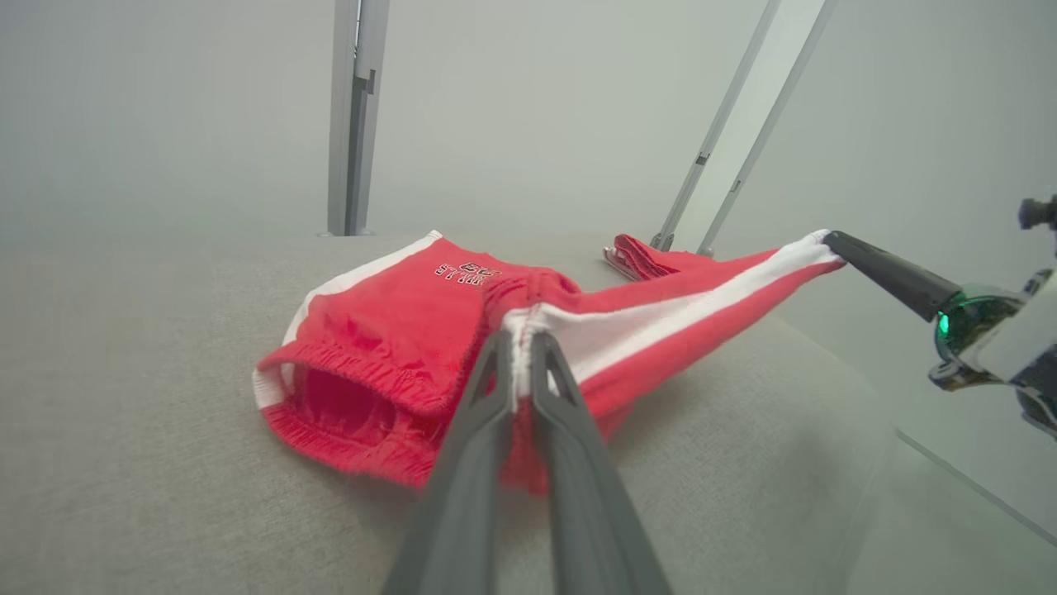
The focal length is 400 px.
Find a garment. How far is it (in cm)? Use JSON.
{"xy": [335, 420], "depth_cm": 19.9}
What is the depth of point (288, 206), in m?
0.638
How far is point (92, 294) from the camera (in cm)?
24.9
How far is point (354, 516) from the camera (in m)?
0.181
